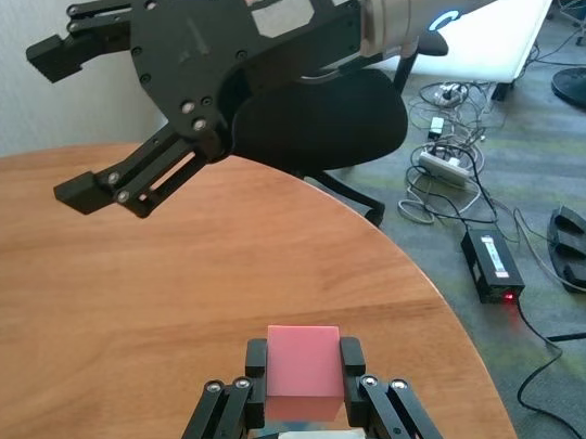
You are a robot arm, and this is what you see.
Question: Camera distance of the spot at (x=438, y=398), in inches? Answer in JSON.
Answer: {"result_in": 10.1}

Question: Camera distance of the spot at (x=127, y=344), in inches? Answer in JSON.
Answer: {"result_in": 10.9}

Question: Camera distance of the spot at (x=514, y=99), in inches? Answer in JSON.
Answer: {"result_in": 82.4}

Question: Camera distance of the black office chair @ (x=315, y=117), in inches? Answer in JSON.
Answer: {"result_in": 43.3}

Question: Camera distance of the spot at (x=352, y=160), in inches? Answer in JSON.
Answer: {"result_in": 44.0}

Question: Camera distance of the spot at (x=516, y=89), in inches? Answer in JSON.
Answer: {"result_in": 85.3}

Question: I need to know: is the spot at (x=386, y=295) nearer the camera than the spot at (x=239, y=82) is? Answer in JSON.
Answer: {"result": false}

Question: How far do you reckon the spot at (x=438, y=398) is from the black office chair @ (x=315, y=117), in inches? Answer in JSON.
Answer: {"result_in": 36.2}

